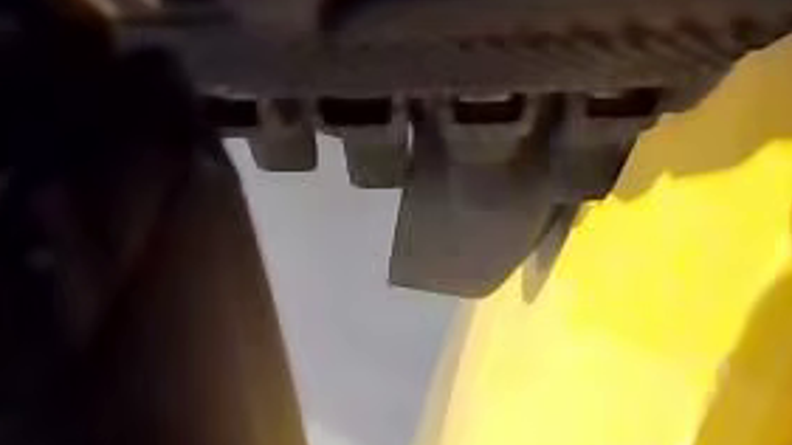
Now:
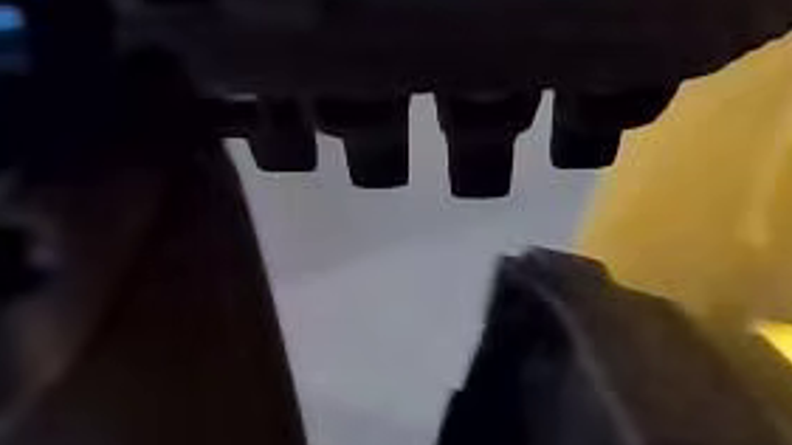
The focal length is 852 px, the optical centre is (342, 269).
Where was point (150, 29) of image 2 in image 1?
on the gripper
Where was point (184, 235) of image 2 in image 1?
on the gripper
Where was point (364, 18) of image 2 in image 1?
on the gripper
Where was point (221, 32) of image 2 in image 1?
on the gripper
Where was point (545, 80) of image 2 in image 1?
on the gripper
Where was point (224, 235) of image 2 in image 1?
on the gripper
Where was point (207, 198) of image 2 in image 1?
on the gripper
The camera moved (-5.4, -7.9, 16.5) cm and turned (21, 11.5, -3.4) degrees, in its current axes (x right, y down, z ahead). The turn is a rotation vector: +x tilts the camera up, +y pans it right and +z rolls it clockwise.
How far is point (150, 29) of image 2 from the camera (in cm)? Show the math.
Match in image 1: it moves with the camera, so can't triangulate
Depth by eye ~ 6.6 cm
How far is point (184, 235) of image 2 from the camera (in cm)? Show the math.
Match in image 1: it moves with the camera, so can't triangulate
Depth by eye ~ 5.4 cm
